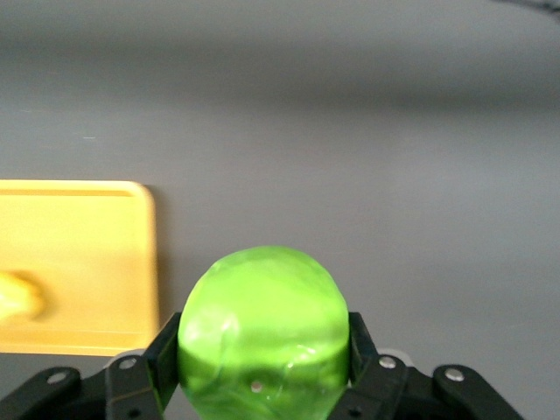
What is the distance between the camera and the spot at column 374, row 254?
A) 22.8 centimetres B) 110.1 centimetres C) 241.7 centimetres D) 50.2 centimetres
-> D
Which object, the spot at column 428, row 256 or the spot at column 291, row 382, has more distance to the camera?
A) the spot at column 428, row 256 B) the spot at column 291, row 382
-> A
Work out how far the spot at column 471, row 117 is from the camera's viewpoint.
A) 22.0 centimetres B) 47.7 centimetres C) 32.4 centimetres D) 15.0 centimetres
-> B
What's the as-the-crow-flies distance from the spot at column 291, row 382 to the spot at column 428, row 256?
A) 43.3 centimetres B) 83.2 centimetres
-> A
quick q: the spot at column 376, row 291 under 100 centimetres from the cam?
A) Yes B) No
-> A
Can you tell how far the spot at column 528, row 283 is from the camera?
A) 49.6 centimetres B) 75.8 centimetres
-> A
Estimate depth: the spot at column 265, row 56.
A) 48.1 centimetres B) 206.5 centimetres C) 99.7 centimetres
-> A
